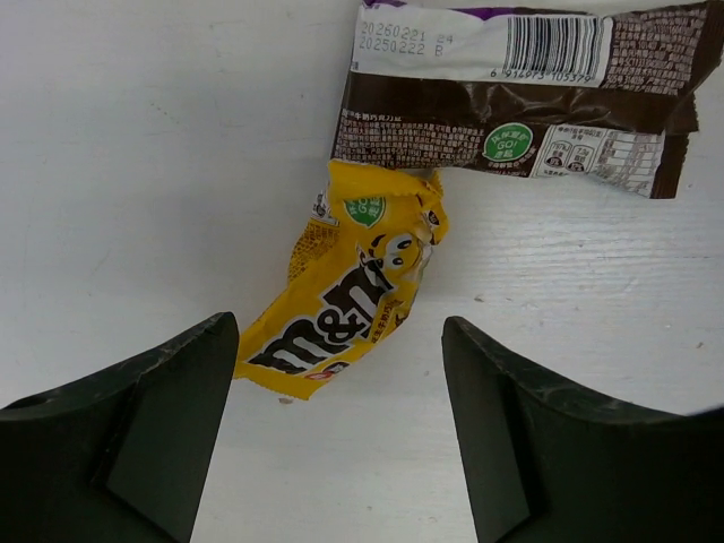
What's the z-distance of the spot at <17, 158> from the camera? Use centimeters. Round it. I'd say 19 cm.
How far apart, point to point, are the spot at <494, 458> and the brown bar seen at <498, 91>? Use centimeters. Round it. 11 cm or so.
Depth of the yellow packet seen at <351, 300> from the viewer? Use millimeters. I'd say 165 mm.
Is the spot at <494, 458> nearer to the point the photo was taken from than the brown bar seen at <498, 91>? Yes
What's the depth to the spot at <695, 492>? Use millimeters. Maybe 43 mm.
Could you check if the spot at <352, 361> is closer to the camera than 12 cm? No
